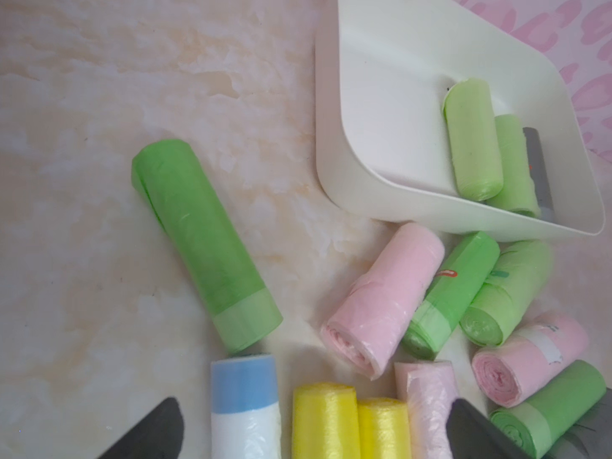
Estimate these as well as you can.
If I tell someone to run a cable straight from the camera to one object, which needs more cable, the pink roll seen at <363, 330> or the light green roll seen at <468, 101>?
[A] the pink roll
[B] the light green roll
B
If this photo were printed as a transparency, would the light green roll seen at <468, 101> appear on the left or right when viewed face-up?
[A] right
[B] left
A
Looking through the camera, which side of the light green roll seen at <468, 101> does the pink roll seen at <363, 330> not sit on, right or left?
[A] right
[B] left
A
If a depth cutoff kept only the closer of the light green roll seen at <468, 101> and the pink roll seen at <363, 330>, would the light green roll seen at <468, 101> be kept?
[A] yes
[B] no
B
Which of the pink roll seen at <363, 330> or the light green roll seen at <468, 101> survives longer if the picture is cropped downward from its top?
[A] the light green roll
[B] the pink roll
B
In a coordinate system for this image where y increases upward, would the pink roll seen at <363, 330> get a lower y value than the light green roll seen at <468, 101>?
[A] no
[B] yes
B
